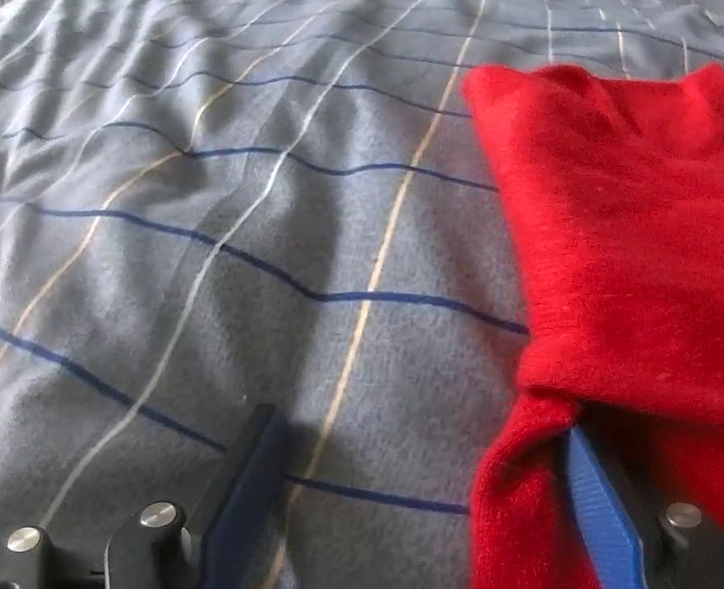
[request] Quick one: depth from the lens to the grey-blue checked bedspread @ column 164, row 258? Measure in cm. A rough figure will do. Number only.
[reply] 12
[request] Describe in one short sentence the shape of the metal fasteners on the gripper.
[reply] The metal fasteners are round.
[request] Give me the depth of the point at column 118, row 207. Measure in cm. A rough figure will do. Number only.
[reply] 14
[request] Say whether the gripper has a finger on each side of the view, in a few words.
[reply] Yes, one on each side.
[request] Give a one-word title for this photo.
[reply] Fabric
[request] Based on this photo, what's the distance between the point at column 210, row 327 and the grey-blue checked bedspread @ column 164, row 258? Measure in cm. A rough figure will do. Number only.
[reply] 3
